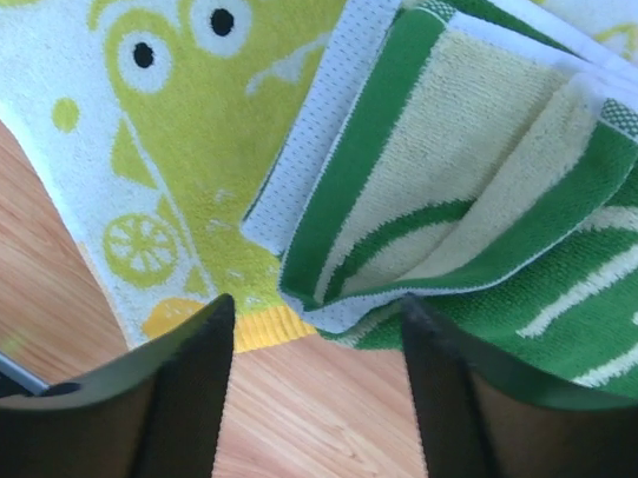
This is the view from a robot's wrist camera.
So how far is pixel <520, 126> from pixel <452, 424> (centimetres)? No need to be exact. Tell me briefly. approx 10 centimetres
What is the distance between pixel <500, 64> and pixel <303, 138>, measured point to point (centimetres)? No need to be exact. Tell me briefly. Roughly 7 centimetres in a straight line.
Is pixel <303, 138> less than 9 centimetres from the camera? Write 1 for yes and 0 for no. 0
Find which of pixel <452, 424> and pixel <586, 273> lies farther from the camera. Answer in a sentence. Pixel <586, 273> sits farther back.
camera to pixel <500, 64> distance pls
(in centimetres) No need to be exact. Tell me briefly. Looks like 14 centimetres.
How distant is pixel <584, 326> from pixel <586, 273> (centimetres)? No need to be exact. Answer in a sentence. They're about 2 centimetres apart.
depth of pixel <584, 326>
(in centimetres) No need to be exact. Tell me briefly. Approximately 16 centimetres.
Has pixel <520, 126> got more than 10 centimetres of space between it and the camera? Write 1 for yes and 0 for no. 1
